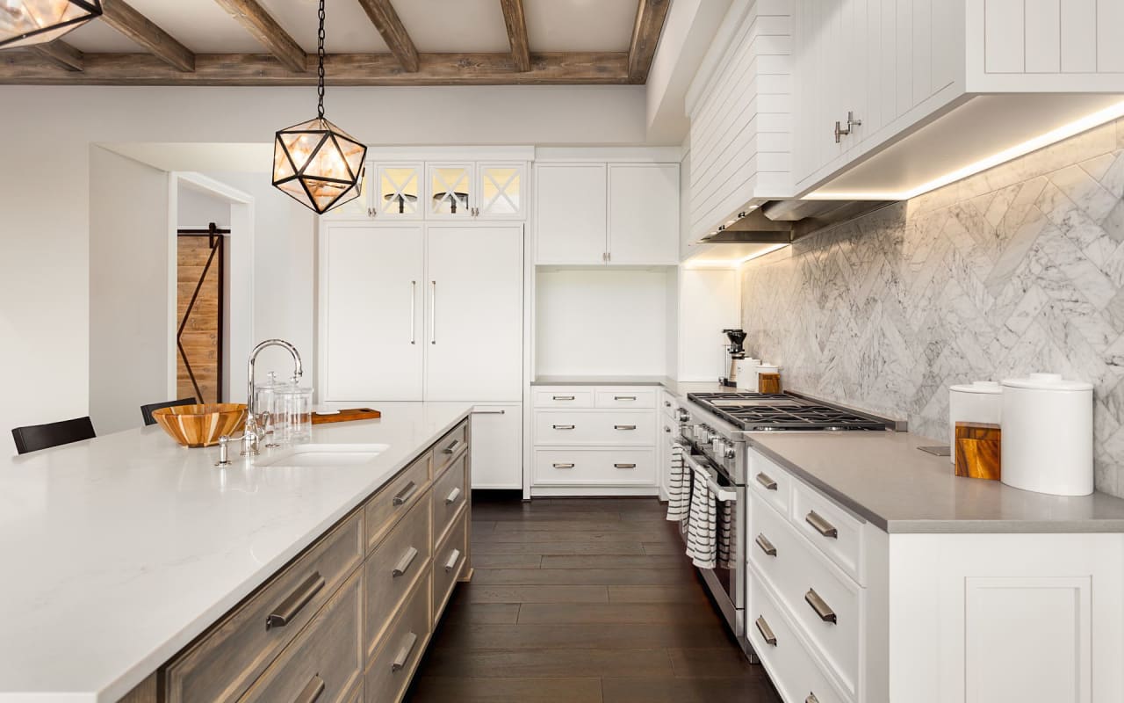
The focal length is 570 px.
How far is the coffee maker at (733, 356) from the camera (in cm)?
385.4
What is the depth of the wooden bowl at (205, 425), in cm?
180.7
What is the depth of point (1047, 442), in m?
1.279
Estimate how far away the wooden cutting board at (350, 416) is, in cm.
245.5
